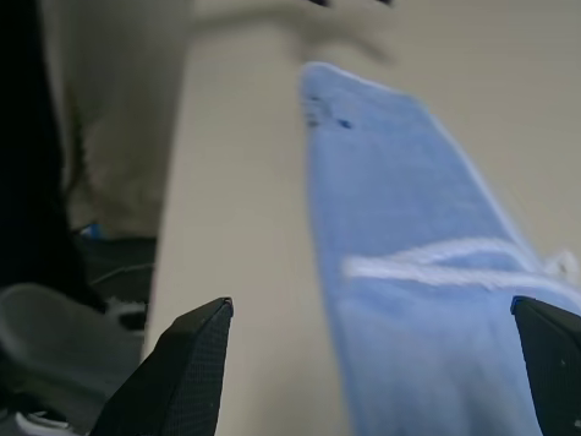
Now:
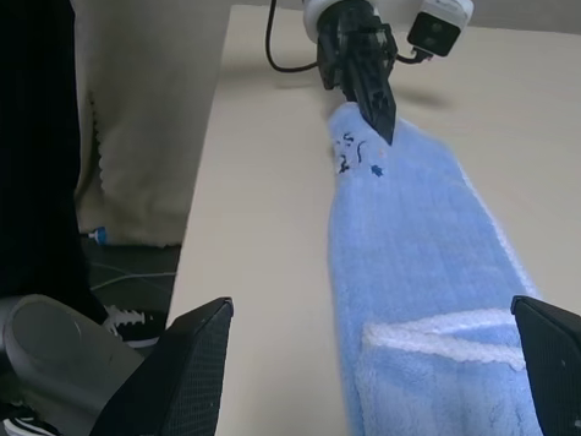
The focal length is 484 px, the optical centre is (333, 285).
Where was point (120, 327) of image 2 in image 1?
[121, 317]
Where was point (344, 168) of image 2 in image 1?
[313, 125]
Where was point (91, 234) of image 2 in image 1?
[83, 230]
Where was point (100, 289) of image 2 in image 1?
[99, 283]
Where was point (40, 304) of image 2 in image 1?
[31, 292]
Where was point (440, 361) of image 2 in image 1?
[416, 287]
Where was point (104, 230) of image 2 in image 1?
[97, 225]
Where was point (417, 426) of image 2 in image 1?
[397, 352]
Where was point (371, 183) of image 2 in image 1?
[342, 134]
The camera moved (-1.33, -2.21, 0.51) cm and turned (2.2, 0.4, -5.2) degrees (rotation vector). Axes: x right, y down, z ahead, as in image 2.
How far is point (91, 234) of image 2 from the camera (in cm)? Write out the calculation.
Match in image 1: (83, 230)
Lens distortion: small
Without the rotation = (83, 230) rotated by (-2.2, -0.4, 5.2) degrees = (85, 226)
Disparity in y = 226 - 234 = -8 px, too small to triangulate
Depth ≈ 139.6 cm
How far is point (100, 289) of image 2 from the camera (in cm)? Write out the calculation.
Match in image 1: (99, 283)
Lens distortion: small
Without the rotation = (99, 283) rotated by (-2.2, -0.4, 5.2) degrees = (95, 280)
Disparity in y = 280 - 289 = -9 px, too small to triangulate
Depth ≈ 126.0 cm
